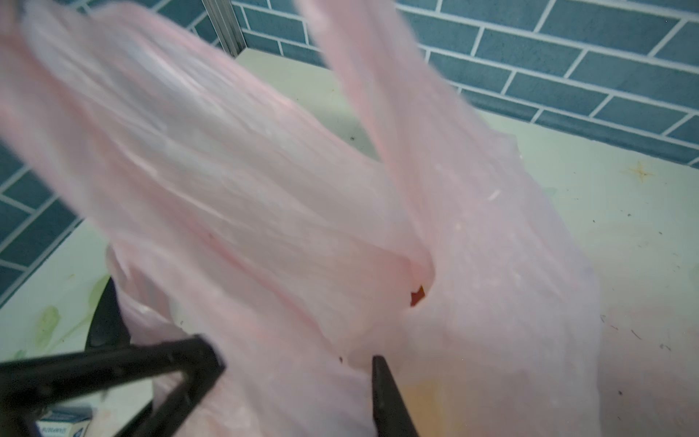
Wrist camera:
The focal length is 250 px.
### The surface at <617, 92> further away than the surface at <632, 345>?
yes

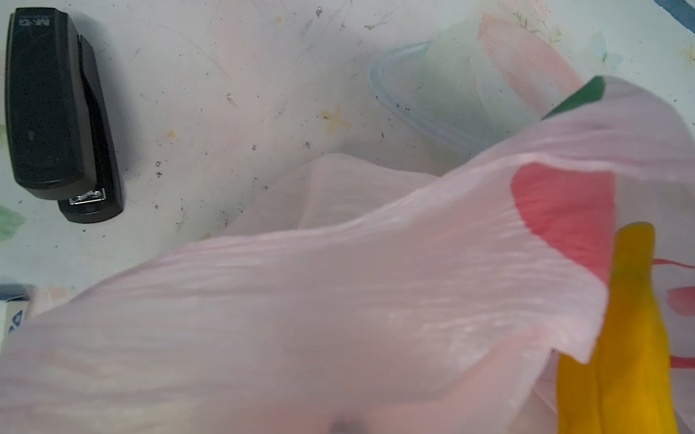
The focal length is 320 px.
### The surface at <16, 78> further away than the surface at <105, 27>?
no

